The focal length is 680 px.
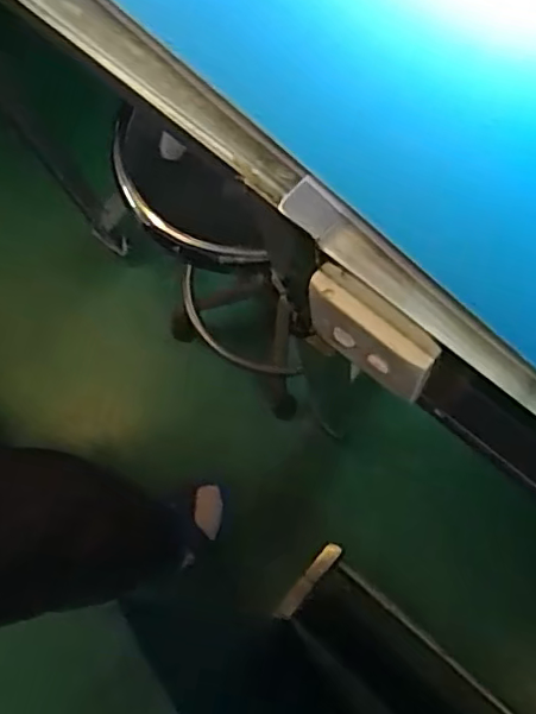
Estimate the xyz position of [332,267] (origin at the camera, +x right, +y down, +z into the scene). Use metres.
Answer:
(0.040, -0.053, 0.395)

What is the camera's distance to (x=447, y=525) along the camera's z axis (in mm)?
1044

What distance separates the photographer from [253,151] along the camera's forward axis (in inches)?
15.18

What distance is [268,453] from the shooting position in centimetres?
122.4

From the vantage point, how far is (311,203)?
0.372m

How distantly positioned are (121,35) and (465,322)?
0.271 meters

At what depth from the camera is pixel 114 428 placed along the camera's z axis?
1.342m

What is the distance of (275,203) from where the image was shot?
38.5 cm

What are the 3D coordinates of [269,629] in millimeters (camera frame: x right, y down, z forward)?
(10, 324, 837)

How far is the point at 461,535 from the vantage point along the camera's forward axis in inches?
40.59

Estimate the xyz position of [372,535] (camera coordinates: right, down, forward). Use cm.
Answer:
(18.0, 29.0, 111.0)

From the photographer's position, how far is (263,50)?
0.972m

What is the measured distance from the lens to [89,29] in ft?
1.392
